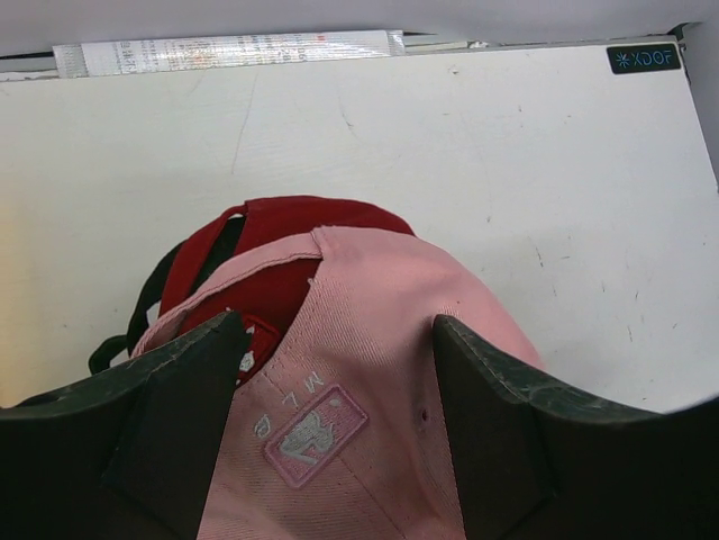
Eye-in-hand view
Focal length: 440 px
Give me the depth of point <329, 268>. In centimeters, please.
14.4
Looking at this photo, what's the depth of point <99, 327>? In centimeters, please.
34.4
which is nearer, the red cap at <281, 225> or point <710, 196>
red cap at <281, 225>
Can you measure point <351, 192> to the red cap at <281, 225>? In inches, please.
10.2
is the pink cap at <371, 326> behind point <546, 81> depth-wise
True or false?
false
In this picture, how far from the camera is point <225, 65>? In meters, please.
0.406
